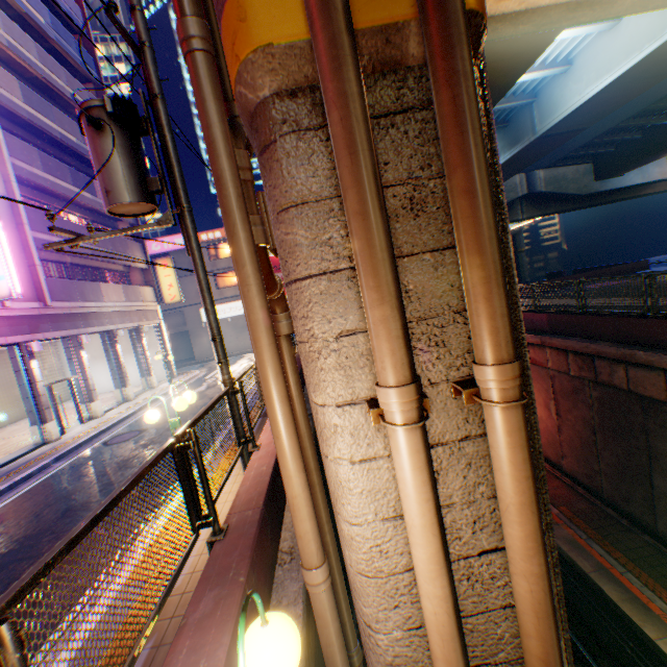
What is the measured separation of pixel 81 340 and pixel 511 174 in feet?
76.0

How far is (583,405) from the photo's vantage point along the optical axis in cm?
1245

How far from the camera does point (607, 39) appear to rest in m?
9.28

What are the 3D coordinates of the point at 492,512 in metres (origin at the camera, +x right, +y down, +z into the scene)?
(1.03, 1.15, 2.15)

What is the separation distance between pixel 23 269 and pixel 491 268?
60.7 feet

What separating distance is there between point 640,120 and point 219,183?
2536 cm

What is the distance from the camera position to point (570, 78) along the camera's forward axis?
420 inches

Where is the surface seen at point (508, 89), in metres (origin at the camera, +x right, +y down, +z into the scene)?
(4.54, -6.35, 8.66)

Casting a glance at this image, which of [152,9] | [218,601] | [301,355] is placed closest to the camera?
[301,355]

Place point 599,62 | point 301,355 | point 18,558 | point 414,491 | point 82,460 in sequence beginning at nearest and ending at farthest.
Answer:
1. point 414,491
2. point 301,355
3. point 18,558
4. point 599,62
5. point 82,460

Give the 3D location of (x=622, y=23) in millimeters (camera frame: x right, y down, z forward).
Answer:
(7629, -8178, 8797)

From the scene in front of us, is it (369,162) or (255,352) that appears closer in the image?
(369,162)

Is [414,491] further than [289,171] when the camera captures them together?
No

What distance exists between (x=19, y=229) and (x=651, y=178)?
37.4 m

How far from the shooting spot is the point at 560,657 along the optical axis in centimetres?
187

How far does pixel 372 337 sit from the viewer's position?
1.69 m

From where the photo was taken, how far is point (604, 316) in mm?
10875

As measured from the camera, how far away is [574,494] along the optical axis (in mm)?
13289

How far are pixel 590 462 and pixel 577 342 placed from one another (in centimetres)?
481

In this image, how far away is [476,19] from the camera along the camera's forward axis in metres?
1.80

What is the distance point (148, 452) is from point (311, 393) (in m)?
10.9

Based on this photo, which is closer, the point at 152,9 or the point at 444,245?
the point at 444,245

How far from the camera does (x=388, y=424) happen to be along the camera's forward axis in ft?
5.62
